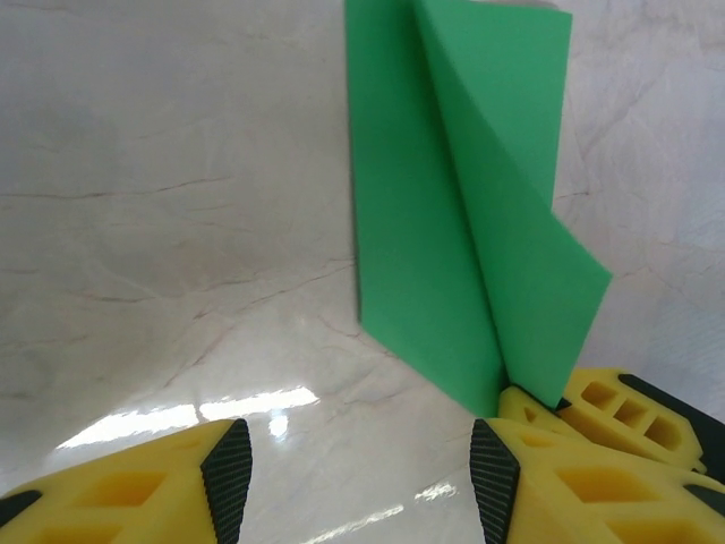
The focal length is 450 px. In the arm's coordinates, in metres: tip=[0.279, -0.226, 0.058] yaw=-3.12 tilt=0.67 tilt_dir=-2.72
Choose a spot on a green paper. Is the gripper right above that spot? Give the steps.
Green paper: pixel (477, 282)
Going straight down, the gripper lands at: (272, 374)
Gap right in the picture ≈ 0.081 m
Gap up in the picture ≈ 0.016 m
Picture right, in the arm's axes = (cos(yaw), sin(yaw)) = (cos(-3.12), sin(-3.12)) = (-1.000, -0.022)
Picture up, in the arm's axes = (-sin(yaw), cos(yaw)) = (0.022, -1.000)
Move = gap right · picture right + gap up · picture up = 0.081 · (-1.000, -0.022) + 0.016 · (0.022, -1.000) = (-0.081, -0.018) m
New position = tip + move = (0.279, -0.226) + (-0.081, -0.018) = (0.198, -0.244) m
Length of the move = √((-0.081)² + (-0.018)²) = 0.083 m
Lined up (within 0.02 m)? 0.083 ≥ 0.02, so no
